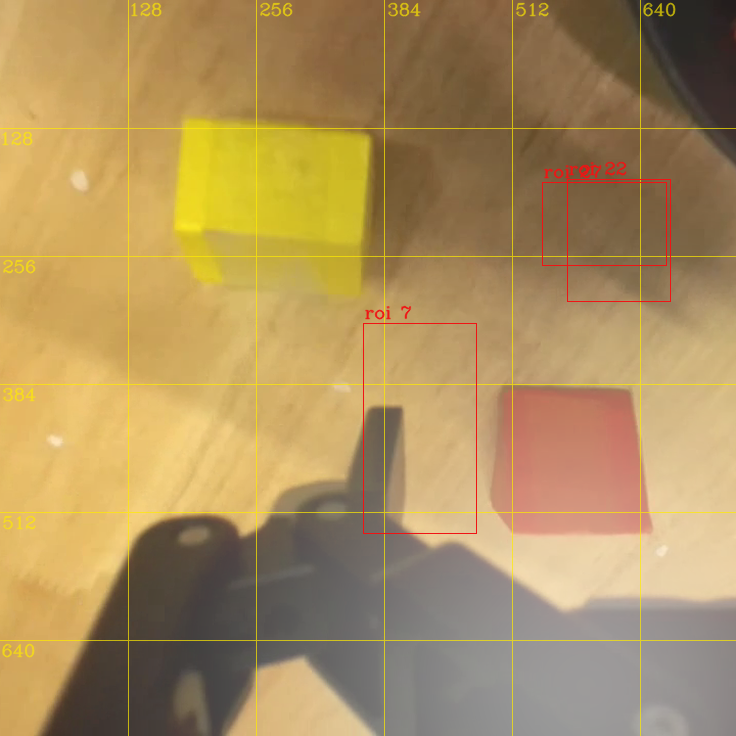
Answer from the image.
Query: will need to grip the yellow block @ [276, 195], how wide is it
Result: 4.1 cm
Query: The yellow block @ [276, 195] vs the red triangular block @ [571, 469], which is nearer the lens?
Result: the yellow block
